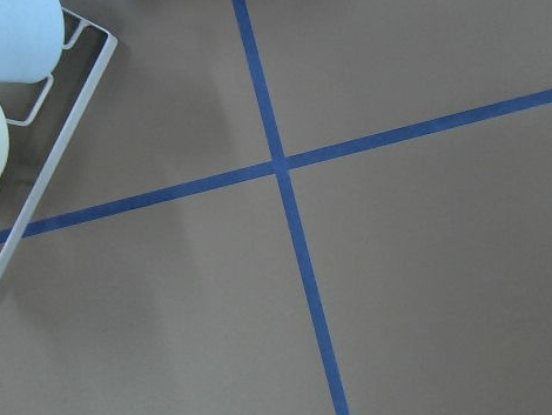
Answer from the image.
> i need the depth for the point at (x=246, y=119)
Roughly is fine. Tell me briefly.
Close to 42 centimeters.
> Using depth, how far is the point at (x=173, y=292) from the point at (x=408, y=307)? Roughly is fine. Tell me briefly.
It's about 18 centimeters.
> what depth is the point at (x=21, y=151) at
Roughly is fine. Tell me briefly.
I'd estimate 43 centimeters.
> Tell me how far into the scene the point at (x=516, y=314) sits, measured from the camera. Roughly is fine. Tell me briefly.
I'd say 39 centimeters.
